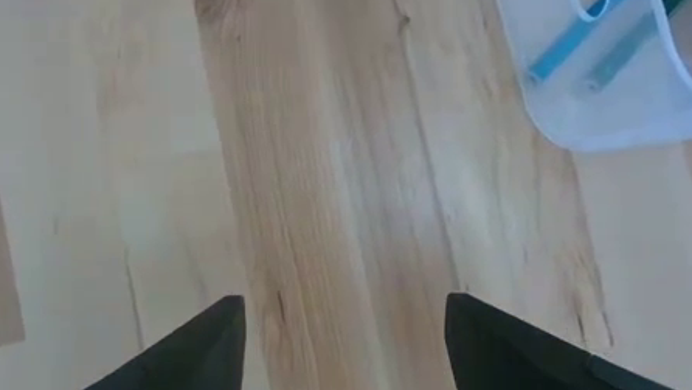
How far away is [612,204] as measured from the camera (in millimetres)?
203

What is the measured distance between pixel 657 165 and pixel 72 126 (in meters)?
0.226

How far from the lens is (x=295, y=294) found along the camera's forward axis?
0.615ft

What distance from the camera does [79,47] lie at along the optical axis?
0.188 meters

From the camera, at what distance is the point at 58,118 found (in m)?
0.185

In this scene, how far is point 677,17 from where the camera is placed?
21.4cm

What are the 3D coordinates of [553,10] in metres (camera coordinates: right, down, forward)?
(0.080, -0.072, 0.208)

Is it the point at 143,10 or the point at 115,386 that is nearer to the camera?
the point at 115,386

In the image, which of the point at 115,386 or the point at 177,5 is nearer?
the point at 115,386

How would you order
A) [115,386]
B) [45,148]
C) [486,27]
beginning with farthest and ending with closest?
[486,27]
[45,148]
[115,386]

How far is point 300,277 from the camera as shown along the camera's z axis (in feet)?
0.618

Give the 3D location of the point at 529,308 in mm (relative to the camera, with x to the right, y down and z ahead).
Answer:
(69, 43, 196)

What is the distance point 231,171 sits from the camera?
0.622 ft

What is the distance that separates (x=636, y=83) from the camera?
20.9 cm

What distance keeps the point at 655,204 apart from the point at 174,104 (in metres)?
0.189

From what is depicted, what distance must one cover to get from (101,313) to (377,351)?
105 millimetres

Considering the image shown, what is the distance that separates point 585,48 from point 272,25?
4.78 inches
